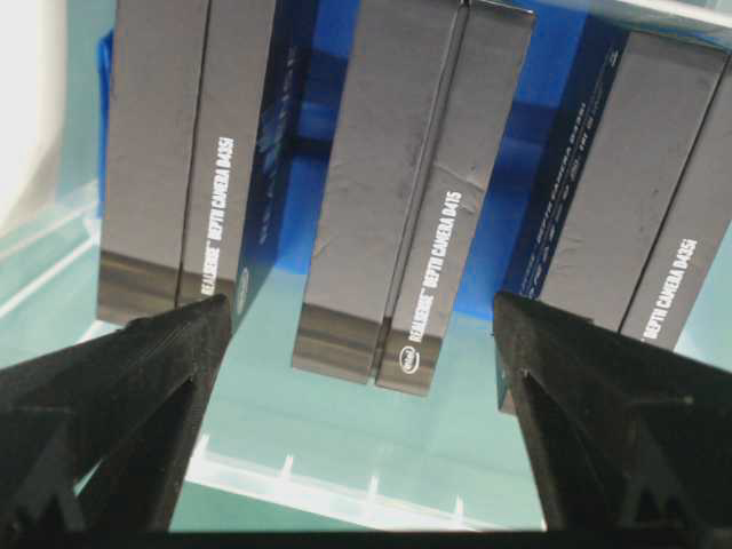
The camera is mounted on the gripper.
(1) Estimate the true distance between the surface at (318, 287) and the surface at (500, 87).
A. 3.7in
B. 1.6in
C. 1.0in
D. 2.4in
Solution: A
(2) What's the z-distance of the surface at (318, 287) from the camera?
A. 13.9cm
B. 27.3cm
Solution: B
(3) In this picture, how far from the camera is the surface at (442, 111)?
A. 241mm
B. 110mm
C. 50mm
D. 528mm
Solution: A
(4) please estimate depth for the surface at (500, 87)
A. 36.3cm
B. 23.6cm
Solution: B
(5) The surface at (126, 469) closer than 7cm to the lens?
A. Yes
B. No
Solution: B
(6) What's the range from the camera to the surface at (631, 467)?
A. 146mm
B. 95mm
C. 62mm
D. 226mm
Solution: B
